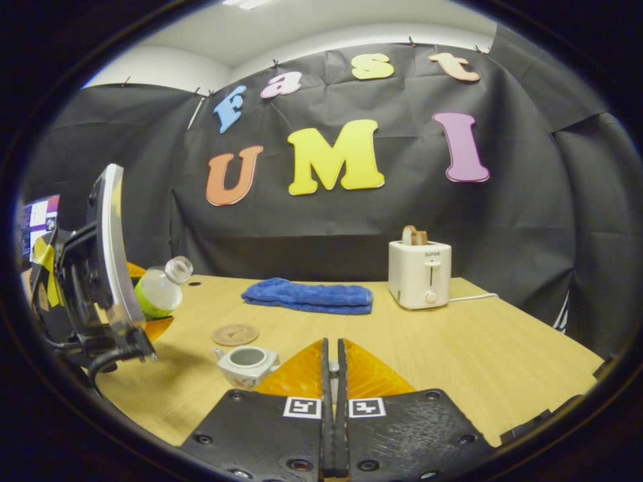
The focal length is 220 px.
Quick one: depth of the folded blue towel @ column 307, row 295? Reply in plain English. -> The camera is 51.1 centimeters from the folded blue towel @ column 307, row 295.
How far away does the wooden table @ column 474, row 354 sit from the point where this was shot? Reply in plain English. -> 22.0 centimeters from the camera.
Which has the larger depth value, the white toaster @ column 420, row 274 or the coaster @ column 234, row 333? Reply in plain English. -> Probably the white toaster.
